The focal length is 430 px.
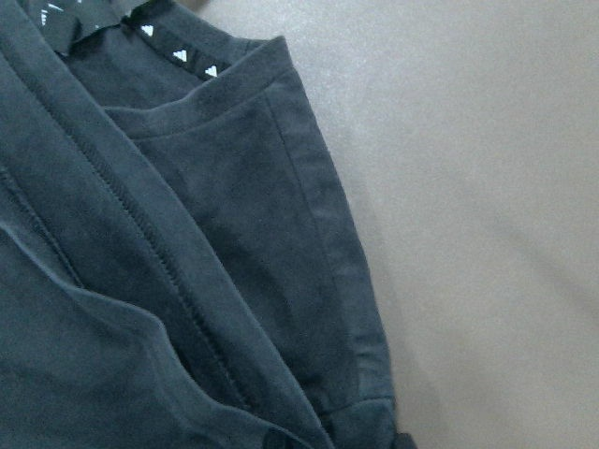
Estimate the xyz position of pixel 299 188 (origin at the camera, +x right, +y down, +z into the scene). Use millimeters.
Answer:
(0, -14, 179)

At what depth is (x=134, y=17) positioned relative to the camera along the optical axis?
218 mm

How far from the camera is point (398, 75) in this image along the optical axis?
0.600ft

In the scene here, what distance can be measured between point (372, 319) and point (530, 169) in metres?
0.083

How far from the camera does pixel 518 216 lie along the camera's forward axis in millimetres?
161

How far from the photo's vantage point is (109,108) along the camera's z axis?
0.681ft

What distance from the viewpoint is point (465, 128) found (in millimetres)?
172

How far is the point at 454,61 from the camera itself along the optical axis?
18.0 centimetres

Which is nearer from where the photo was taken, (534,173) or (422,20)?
(534,173)

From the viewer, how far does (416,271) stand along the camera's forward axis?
6.45 inches

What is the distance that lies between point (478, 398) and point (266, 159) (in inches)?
4.83

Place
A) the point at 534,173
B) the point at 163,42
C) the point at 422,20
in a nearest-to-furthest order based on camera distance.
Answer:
the point at 534,173 → the point at 422,20 → the point at 163,42

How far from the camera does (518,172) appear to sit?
0.165m

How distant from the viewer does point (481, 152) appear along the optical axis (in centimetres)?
16.9

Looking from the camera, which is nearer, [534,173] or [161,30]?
[534,173]

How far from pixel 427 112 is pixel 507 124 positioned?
0.031 m

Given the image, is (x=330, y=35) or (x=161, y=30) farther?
(x=161, y=30)

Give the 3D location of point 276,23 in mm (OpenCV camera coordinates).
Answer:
(-11, -92, 200)

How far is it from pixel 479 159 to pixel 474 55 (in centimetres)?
4.6

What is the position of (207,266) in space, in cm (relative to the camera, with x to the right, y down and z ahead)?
(-3.7, 1.7, 17.3)

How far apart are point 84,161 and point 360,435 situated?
0.528 ft

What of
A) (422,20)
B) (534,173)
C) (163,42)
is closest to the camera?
(534,173)

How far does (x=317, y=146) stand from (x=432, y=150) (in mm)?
46
